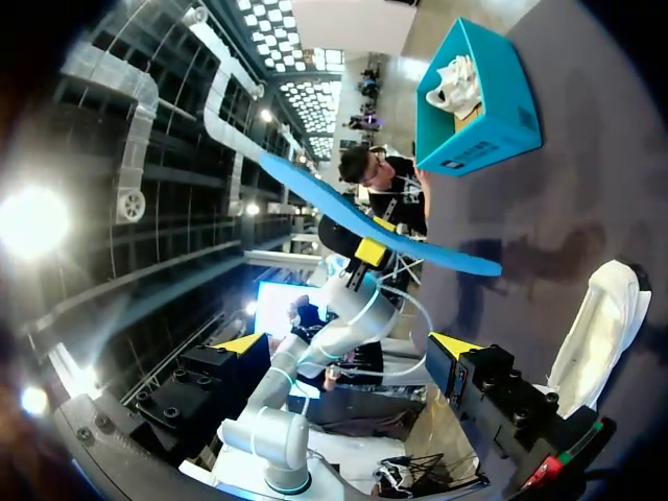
Q1. Depth to the surface at (267, 271), please. Answer in cm. Reply in plain English.
A1. Relative to the camera, the surface at (267, 271) sits at a depth of 695 cm.

Q2. How far would I have to move to get from the surface at (259, 102) to the surface at (264, 237) in a straight line in cm? Reply in plain English.
A2. Measured point to point, the surface at (259, 102) and the surface at (264, 237) are 488 cm apart.

Q3. Between the surface at (259, 100) and the surface at (267, 271), what's the distance in cm? Reply in plain English.
A3. From the surface at (259, 100) to the surface at (267, 271) it is 596 cm.

